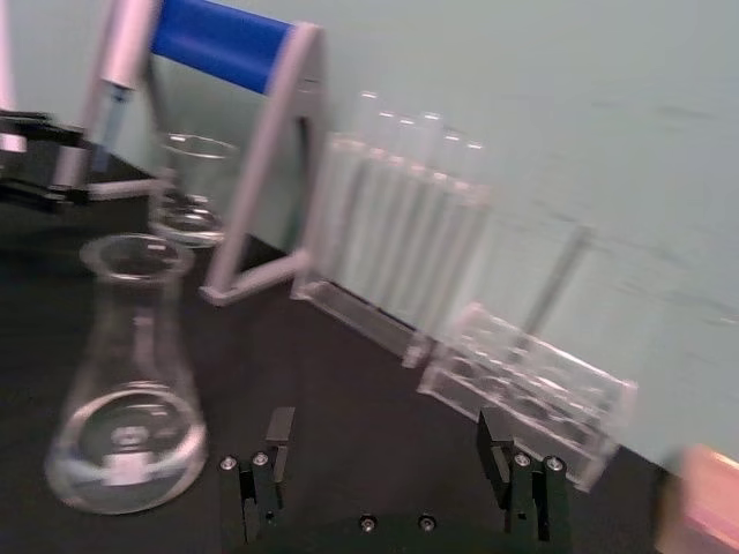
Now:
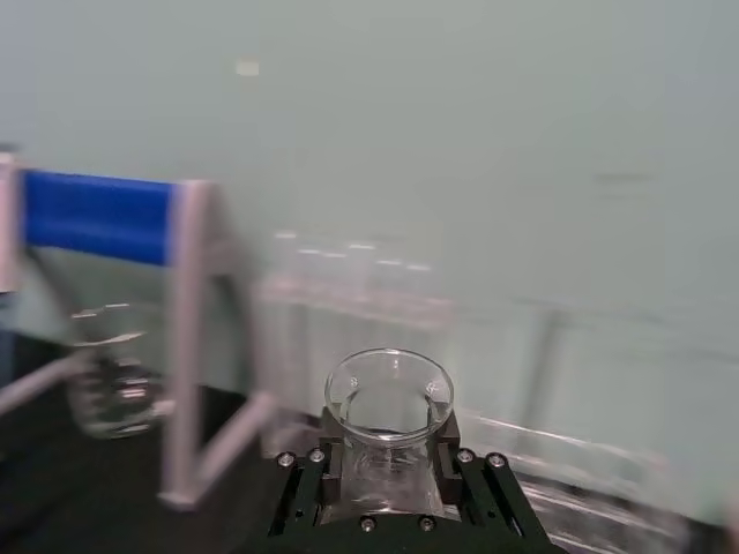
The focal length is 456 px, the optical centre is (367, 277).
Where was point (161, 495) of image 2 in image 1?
[202, 288]
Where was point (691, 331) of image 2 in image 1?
[706, 276]
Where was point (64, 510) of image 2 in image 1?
hidden
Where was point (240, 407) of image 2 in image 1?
[280, 258]
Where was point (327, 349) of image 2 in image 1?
[372, 222]
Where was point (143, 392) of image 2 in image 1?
[204, 221]
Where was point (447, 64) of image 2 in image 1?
out of view
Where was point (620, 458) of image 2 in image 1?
[602, 383]
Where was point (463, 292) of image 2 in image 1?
[509, 194]
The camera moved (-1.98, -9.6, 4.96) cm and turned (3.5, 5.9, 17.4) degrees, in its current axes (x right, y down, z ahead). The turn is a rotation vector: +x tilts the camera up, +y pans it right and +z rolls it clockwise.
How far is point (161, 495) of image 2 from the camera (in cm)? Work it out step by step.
Same point in image 1: (202, 288)
Lens distortion: small
With the camera's turn undone = (202, 288) rotated by (-3.5, -5.9, -17.4) degrees = (162, 375)
Shift in y = 375 − 495 = -120 px
Pixels from centre = 375 − 277 = 98 px
Depth = (focal length × move down − pixels from centre × move ahead) / shift = (456 × (-9.6) − 98 × 4.96) / (-120) = (-4377.6 − 486.08) / (-120) = -4863.68 / (-120) = 40.5 cm
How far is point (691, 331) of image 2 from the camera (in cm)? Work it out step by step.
Same point in image 1: (706, 276)
Lens distortion: small
With the camera's turn undone = (706, 276) rotated by (-3.5, -5.9, -17.4) degrees = (627, 215)
Shift in y = 215 − 331 = -116 px
Pixels from centre = 215 − 277 = -62 px
Depth = (focal length × move down − pixels from centre × move ahead) / shift = (456 × (-9.6) − (-62) × 4.96) / (-116) = (-4377.6 − (-307.52)) / (-116) = -4070.08 / (-116) = 35.1 cm
